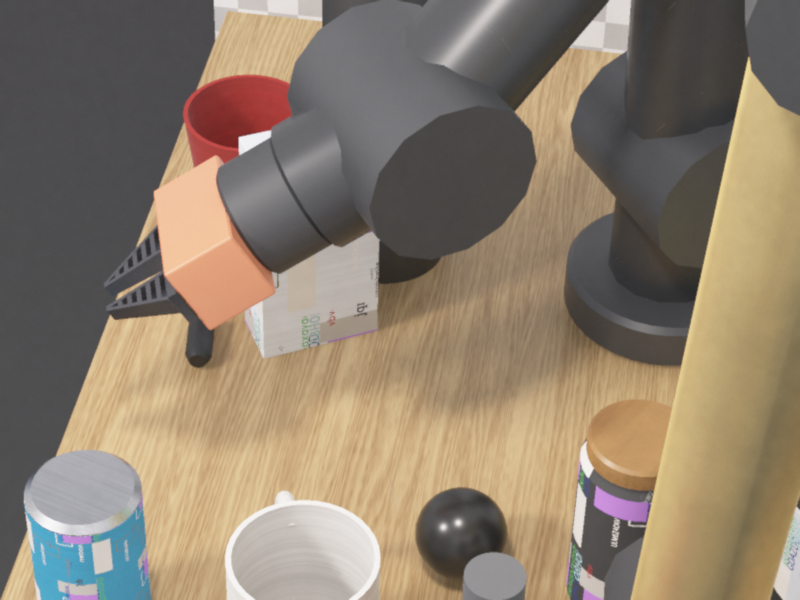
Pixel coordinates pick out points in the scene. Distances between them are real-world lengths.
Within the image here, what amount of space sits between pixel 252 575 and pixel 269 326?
0.246m

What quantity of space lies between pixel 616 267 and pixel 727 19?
0.227 meters

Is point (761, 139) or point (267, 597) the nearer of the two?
point (761, 139)

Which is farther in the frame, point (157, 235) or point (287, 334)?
point (287, 334)

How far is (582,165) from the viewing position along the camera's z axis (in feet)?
5.457

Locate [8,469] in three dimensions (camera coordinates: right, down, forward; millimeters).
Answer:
(-460, 199, 2590)

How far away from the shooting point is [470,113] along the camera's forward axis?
1.211m

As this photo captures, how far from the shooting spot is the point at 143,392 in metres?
1.471

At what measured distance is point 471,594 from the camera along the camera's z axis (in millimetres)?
1046

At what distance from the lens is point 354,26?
4.157ft

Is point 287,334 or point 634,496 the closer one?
point 634,496

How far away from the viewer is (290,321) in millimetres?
1483

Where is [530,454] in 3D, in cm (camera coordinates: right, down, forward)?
(8.5, 10.1, 143.5)

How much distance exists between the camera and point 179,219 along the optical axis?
128.9cm

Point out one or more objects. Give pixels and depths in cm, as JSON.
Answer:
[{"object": "mug", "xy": [302, 554], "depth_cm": 128.7}, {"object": "plug", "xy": [199, 344], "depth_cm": 148.0}]

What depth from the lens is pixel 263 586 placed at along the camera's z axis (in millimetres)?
1293

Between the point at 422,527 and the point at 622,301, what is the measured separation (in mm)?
255

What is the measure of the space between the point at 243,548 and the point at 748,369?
390 millimetres
